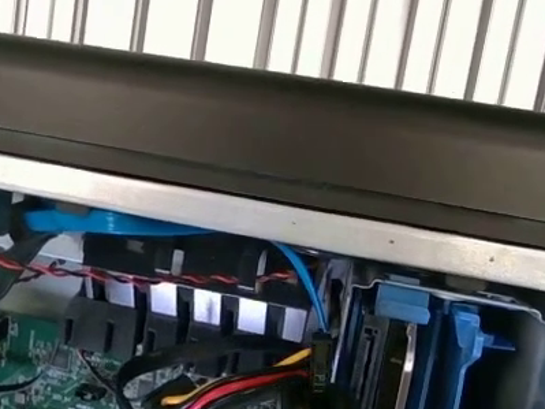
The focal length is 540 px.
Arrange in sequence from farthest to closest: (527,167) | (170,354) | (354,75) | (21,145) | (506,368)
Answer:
(354,75), (170,354), (506,368), (21,145), (527,167)

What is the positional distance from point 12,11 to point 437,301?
12.66 inches

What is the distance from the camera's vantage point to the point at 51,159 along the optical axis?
0.169 m

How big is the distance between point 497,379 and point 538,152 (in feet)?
0.336

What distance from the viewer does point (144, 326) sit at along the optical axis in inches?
9.88

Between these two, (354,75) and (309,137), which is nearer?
(309,137)

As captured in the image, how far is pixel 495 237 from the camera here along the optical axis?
0.488 ft

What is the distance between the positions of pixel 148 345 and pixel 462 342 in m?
0.141

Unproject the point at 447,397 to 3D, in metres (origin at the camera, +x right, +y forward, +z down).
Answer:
(0.066, 0.195, 0.072)

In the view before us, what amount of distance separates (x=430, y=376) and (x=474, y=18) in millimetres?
214

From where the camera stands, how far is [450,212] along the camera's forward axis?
0.493 ft

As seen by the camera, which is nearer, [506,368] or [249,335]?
[506,368]

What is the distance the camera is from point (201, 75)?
0.536 feet

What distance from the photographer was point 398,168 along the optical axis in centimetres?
15.1

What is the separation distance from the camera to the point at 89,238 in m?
0.241

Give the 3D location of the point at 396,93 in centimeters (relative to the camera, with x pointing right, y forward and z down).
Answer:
(3.6, 15.9, -3.2)

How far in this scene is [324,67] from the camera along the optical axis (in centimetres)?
33.3

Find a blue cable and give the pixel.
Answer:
(114,220)
